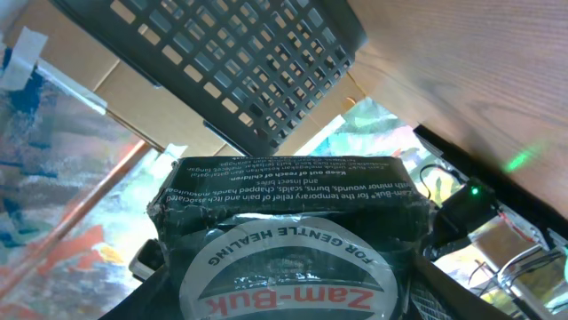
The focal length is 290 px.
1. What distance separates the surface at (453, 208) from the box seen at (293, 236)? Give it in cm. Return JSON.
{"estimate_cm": 51.1}
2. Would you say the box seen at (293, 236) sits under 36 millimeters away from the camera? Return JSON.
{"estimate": false}
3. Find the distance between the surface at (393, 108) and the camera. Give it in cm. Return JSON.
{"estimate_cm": 71.7}
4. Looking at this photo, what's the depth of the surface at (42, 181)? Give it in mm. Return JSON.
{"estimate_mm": 889}
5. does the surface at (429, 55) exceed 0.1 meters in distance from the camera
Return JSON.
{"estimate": true}
